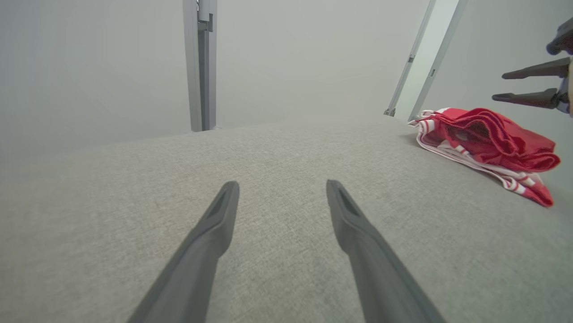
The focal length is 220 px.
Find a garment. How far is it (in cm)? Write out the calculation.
Pixel: (488, 135)
Opposite edges: (477, 170), (503, 116)
Size in pixels = √((503 − 477)² + (170 − 116)²) = 60 px
Physical size ≈ 7.6 cm
Depth = focal length × physical size ÷ size in pixels = 220 × 7.6 ÷ 60 = 27.9 cm
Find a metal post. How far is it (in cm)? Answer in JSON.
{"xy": [203, 62], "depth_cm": 51.3}
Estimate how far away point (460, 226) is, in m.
0.176
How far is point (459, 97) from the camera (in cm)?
88.4
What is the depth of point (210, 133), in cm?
27.4
